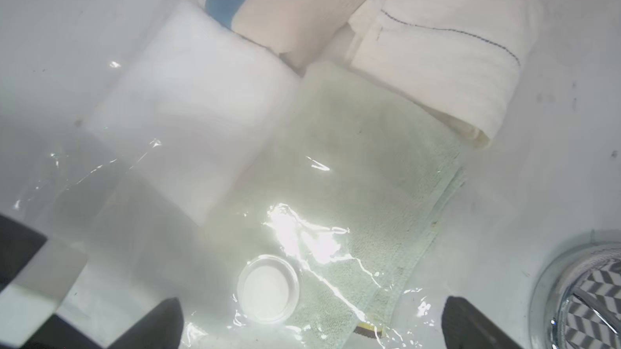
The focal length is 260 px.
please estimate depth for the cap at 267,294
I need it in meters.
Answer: 0.225 m.
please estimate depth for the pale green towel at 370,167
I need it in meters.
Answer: 0.236 m.
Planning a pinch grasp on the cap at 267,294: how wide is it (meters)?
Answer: 0.054 m.
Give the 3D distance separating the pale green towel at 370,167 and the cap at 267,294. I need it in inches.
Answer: 5.4 in.
